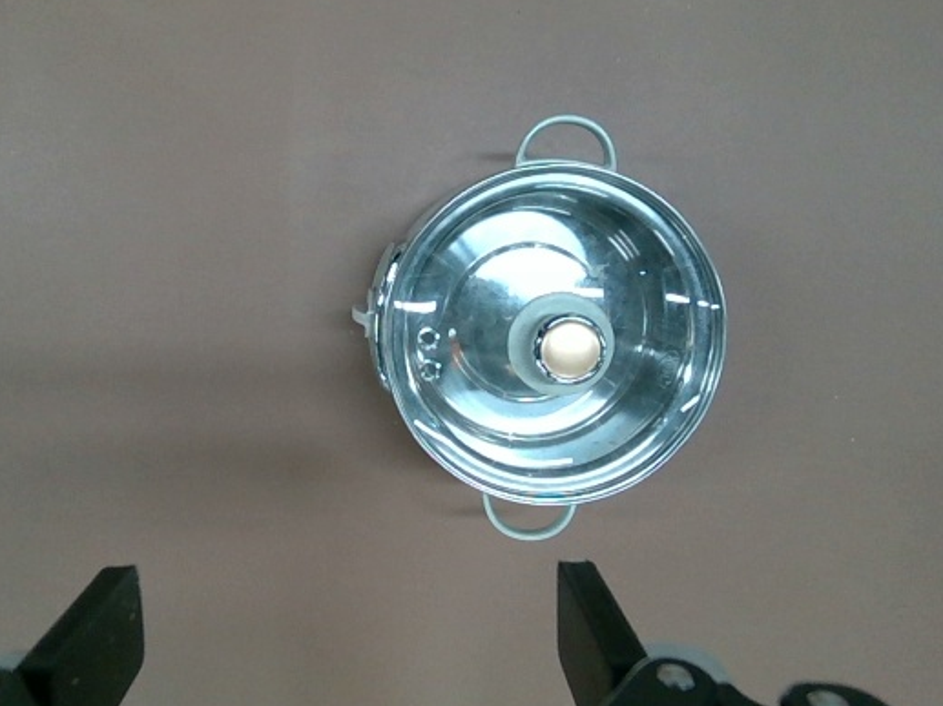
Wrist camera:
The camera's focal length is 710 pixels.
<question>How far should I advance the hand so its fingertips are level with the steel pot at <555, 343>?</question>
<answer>0.283 m</answer>
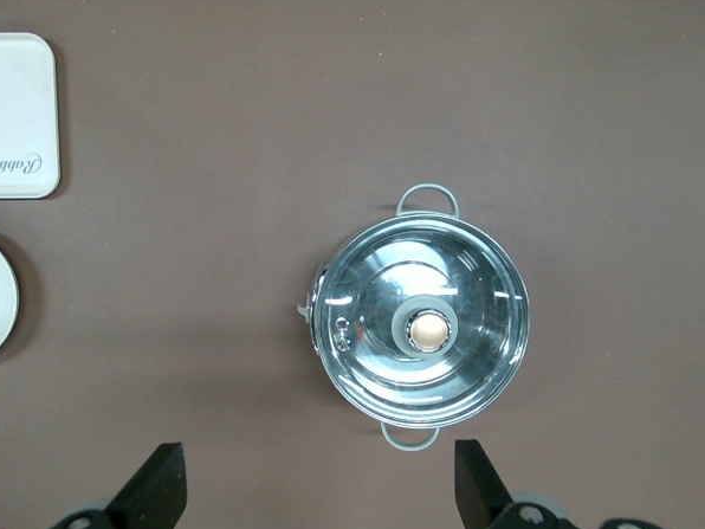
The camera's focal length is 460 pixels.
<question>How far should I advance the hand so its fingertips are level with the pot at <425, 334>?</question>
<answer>0.294 m</answer>
